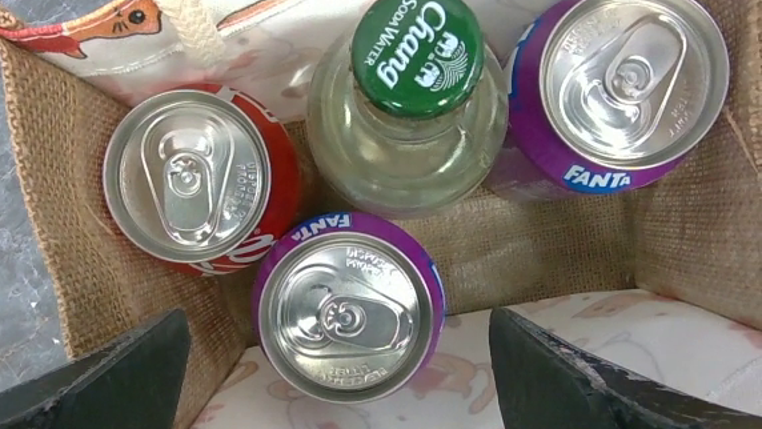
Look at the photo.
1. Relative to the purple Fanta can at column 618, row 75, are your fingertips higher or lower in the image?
lower
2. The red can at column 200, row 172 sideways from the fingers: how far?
left 42 millimeters
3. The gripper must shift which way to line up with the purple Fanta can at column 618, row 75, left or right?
right
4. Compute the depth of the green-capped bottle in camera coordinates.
around 103 millimeters
